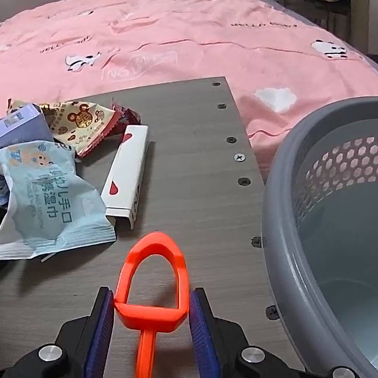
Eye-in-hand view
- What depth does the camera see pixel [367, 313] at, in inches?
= 12.9
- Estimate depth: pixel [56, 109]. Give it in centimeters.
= 23.9
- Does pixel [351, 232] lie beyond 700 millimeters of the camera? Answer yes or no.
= No
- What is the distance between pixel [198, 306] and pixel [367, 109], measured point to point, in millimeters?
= 220
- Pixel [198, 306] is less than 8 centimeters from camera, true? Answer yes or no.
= No
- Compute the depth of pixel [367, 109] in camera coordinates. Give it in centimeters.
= 22.2
